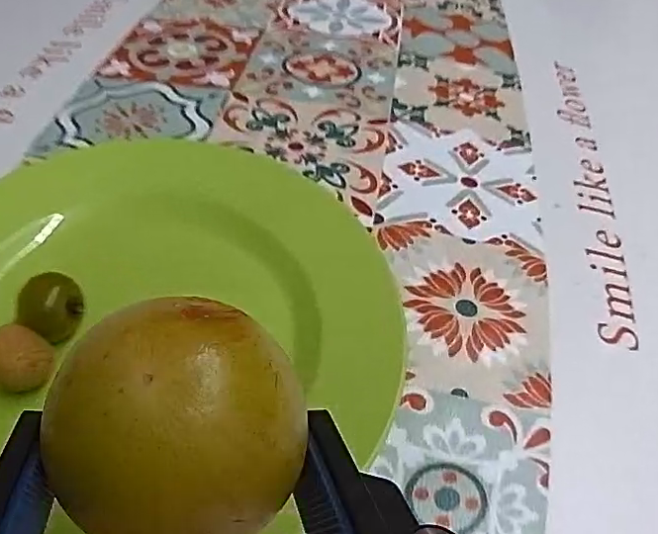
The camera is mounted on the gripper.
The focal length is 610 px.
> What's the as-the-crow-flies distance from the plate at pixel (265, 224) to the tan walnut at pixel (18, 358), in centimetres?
12.3 cm.
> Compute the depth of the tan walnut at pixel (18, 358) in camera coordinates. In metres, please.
0.198 m.
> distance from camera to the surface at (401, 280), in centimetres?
28.0 cm.
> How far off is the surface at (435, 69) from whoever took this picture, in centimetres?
41.6 cm.
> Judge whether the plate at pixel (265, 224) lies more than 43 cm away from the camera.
No.
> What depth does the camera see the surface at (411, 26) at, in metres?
0.458 m.
